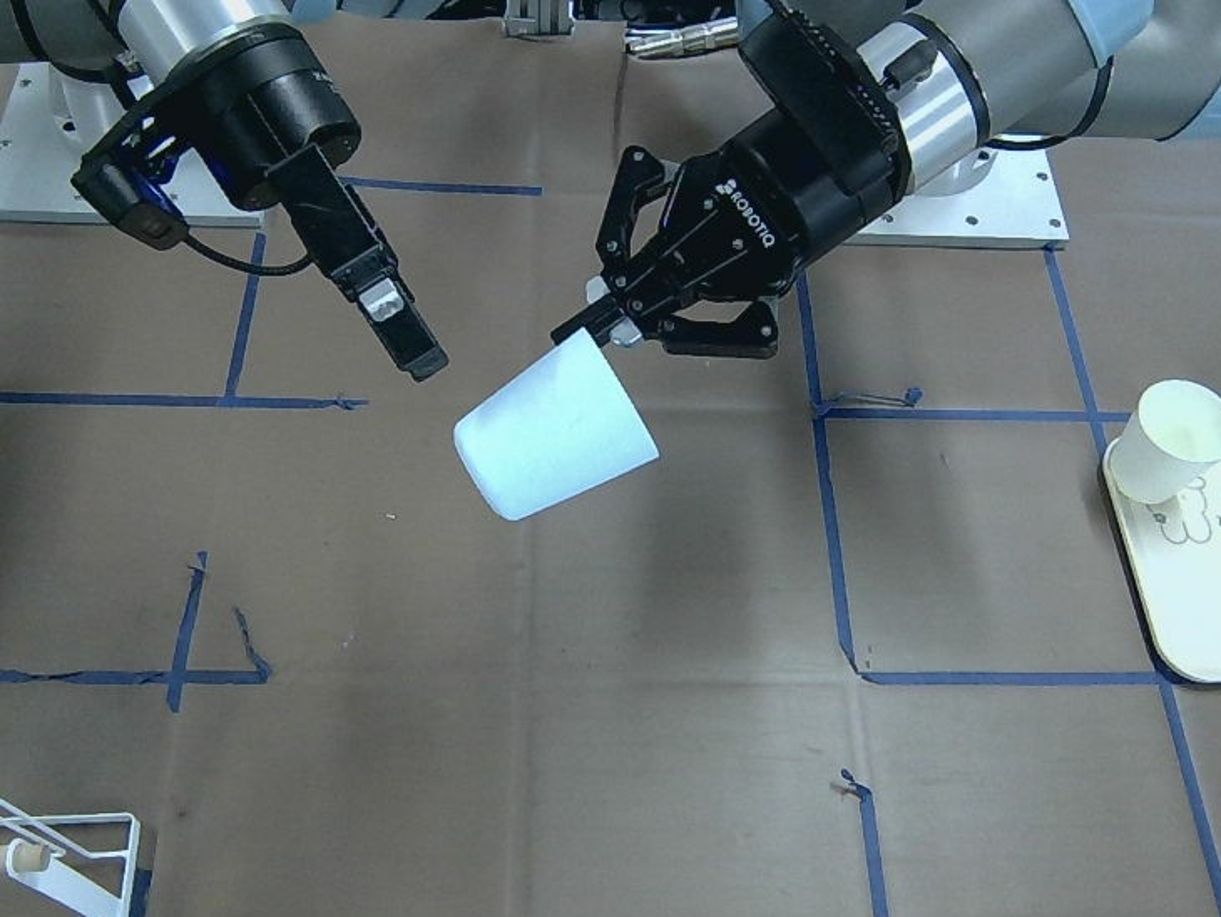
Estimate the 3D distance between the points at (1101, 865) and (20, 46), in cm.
84.9
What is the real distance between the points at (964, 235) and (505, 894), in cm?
71.6
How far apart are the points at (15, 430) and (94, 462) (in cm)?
7.6
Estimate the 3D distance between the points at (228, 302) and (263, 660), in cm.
34.1
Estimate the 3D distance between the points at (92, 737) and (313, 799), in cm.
16.3
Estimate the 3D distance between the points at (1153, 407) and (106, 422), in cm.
84.2
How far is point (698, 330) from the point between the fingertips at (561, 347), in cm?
7.2
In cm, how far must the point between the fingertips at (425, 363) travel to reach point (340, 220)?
9.9
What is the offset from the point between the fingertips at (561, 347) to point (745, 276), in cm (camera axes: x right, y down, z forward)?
9.2, -3.2, -1.8
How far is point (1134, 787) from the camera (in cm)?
83.3
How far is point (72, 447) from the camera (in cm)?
93.5
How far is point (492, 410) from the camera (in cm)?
57.1
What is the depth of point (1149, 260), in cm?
108.7
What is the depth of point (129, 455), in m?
0.933
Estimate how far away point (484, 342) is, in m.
0.997
